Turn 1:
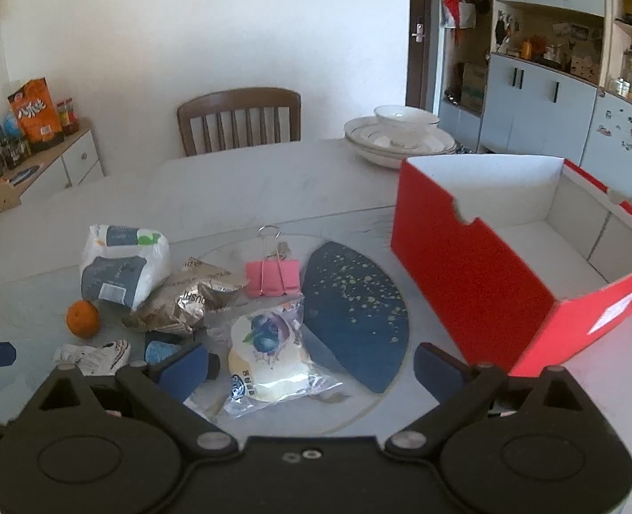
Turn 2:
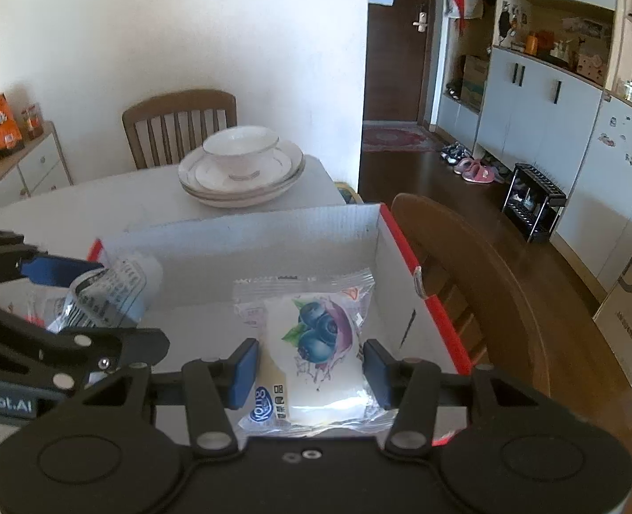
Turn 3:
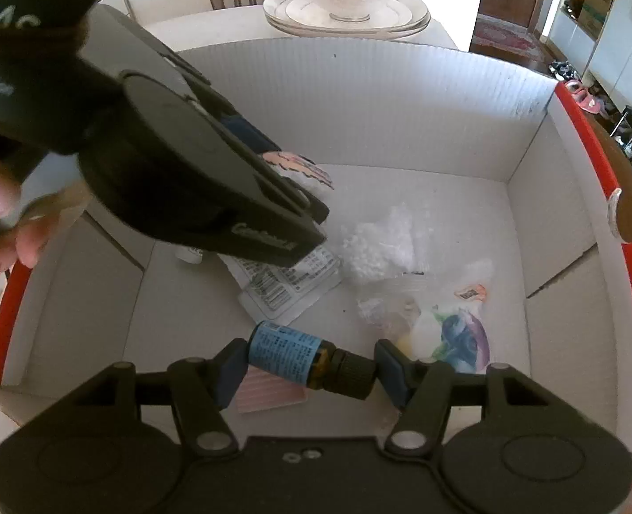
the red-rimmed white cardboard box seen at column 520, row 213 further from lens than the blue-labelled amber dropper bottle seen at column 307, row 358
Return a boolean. true
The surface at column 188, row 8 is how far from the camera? 34.0 in
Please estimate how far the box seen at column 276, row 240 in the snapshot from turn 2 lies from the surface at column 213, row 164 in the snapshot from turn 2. 10.8 in
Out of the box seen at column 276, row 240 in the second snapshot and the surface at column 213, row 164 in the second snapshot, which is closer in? the box seen at column 276, row 240 in the second snapshot
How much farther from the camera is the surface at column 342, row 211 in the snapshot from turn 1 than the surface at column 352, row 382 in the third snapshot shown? 12.2 in
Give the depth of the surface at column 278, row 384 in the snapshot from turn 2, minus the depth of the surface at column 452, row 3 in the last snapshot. -26.1 in
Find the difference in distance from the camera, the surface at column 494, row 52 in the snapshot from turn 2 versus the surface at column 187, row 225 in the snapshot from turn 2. 53.0 in
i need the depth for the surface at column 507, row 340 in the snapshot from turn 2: 11.8 in
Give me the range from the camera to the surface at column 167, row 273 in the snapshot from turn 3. 8.0 in
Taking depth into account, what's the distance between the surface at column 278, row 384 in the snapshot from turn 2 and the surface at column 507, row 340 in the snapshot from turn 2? 11.1 in
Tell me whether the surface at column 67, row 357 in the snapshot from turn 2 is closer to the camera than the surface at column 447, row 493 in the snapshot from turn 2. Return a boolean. false
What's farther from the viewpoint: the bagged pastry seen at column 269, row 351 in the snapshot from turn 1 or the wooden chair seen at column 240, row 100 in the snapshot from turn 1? the wooden chair
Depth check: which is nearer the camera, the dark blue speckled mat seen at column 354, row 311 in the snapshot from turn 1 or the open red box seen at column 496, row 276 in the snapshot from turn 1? the open red box
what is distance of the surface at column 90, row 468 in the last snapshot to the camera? 1.5 in
